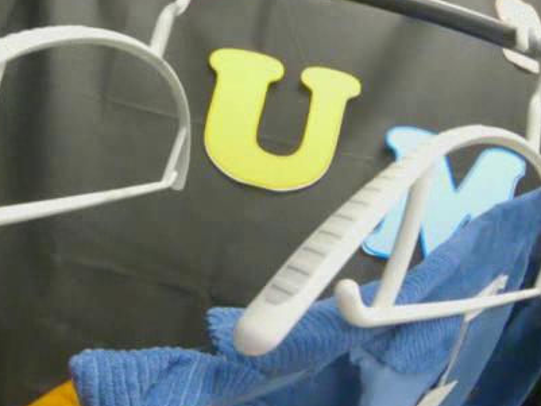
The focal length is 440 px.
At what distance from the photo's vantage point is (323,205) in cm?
92.6

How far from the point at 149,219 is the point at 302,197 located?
33.0 centimetres

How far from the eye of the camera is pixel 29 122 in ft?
2.853

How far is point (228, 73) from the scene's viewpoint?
3.050 ft

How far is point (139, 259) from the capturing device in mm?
877

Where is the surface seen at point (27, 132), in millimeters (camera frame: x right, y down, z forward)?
(-559, -182, 872)

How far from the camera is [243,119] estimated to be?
92.9 cm

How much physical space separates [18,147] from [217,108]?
485 millimetres

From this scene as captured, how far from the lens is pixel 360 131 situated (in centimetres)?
94.4

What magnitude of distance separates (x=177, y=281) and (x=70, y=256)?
0.797 ft

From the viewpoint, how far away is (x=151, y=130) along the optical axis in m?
0.912

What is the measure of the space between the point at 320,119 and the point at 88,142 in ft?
1.729

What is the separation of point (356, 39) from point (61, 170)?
30.31 inches

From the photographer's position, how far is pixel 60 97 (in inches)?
34.46

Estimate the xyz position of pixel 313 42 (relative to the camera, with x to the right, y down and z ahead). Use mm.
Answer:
(121, -409, 941)

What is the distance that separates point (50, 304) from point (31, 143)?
1.428ft

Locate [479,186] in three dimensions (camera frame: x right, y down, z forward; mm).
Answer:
(467, -22, 866)

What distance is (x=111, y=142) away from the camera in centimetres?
90.3
